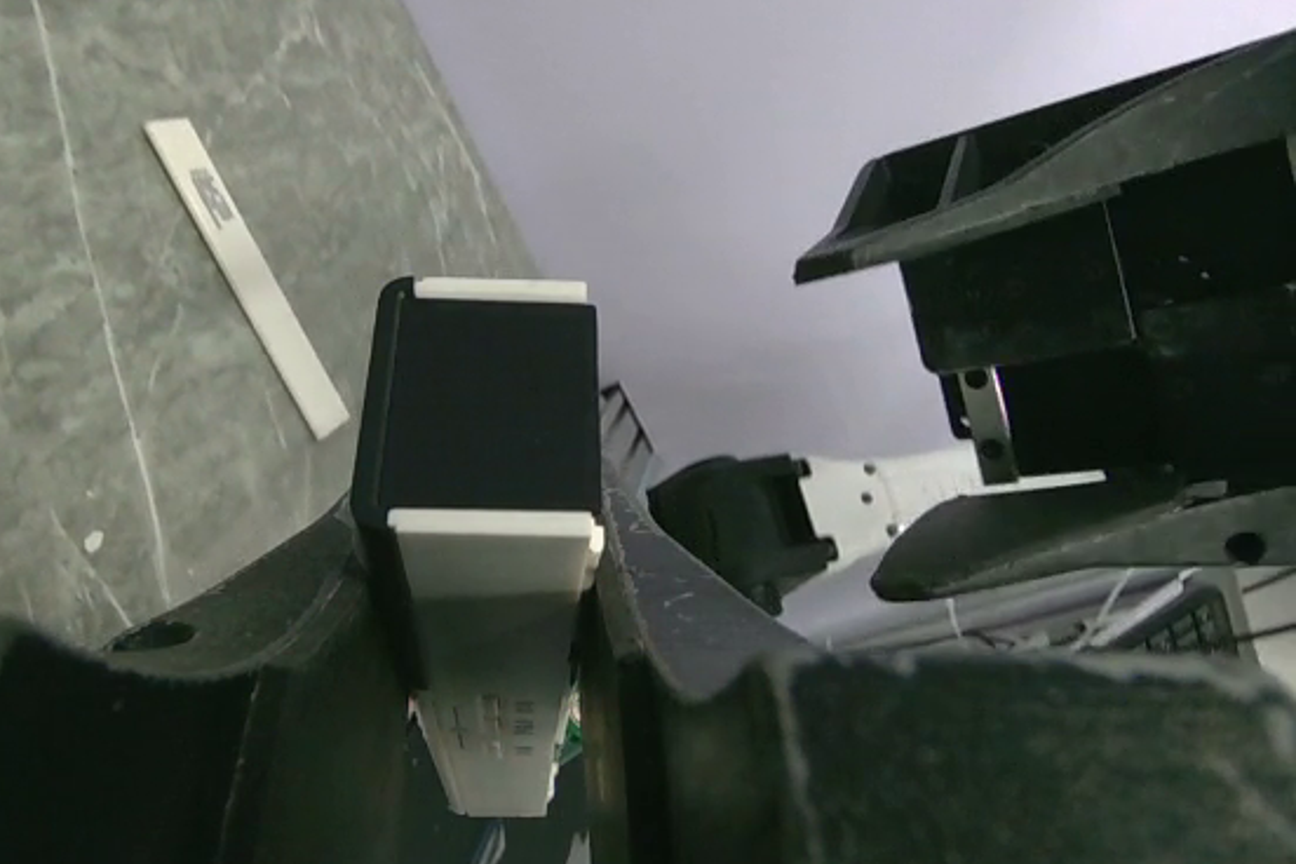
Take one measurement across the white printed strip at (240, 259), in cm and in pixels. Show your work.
Physical span ≈ 15.1 cm
Endpoints: (164, 121), (333, 430)
Apparent span = √((333 - 164)² + (430 - 121)²) = 352 px
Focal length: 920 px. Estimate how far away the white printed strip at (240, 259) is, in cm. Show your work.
Depth = focal length · physical span / apparent span = 920 · 15.1 / 352 = 39.5 cm
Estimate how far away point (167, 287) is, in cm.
35.7
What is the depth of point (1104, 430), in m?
0.24
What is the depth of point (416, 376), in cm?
8.9
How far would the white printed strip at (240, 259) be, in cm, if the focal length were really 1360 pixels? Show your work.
Depth = focal length · physical span / apparent span = 1360 · 15.1 / 352 = 58.3 cm
